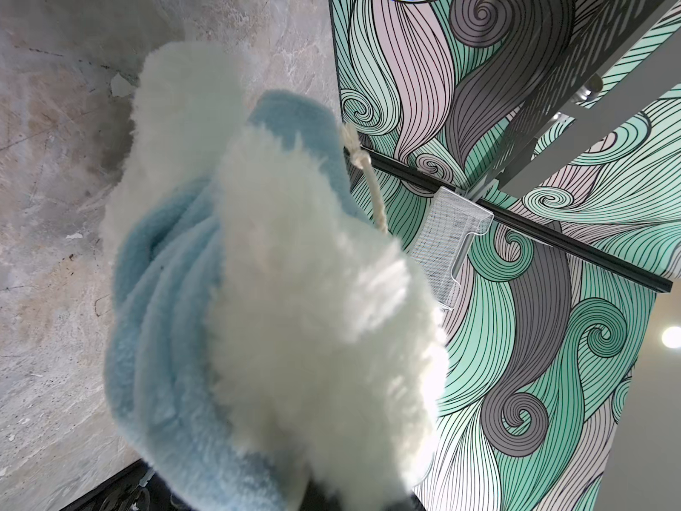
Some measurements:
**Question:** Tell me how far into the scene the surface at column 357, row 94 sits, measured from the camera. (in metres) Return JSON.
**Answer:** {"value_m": 0.682}

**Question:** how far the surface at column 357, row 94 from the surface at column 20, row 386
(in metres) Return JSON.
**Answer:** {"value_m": 0.701}

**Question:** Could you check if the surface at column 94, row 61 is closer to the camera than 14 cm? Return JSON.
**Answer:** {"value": false}

